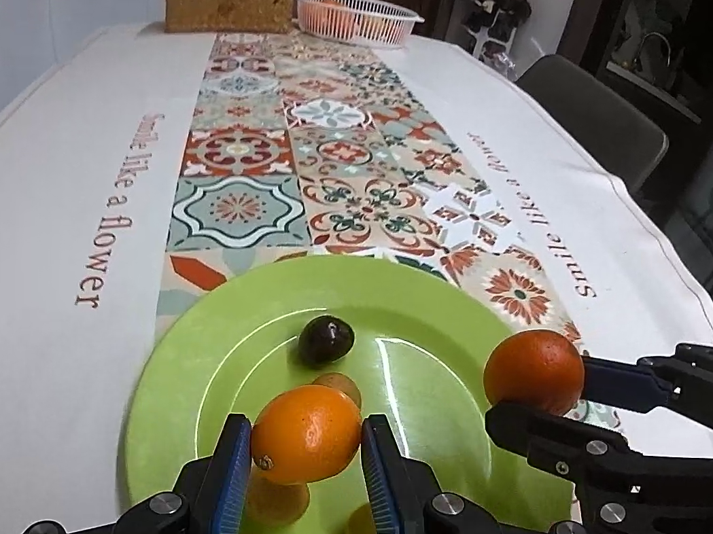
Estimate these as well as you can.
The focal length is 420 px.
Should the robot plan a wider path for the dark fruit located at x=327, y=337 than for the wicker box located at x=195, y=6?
No
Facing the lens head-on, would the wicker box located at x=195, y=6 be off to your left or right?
Right
